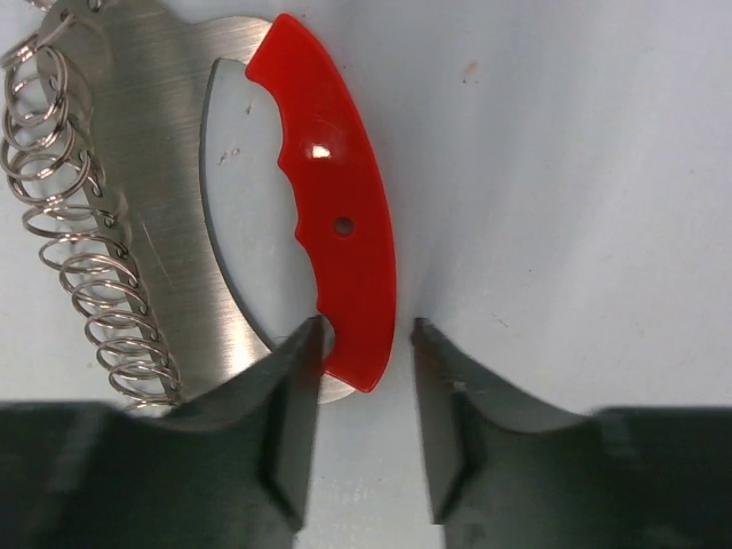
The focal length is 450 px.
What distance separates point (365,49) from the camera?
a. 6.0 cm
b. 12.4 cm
b

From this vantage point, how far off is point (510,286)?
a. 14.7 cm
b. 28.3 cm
a

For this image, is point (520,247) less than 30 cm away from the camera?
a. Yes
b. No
a

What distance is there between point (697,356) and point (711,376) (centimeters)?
1.1 cm

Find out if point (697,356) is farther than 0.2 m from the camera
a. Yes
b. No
b

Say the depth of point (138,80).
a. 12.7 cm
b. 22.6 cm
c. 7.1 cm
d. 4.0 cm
a

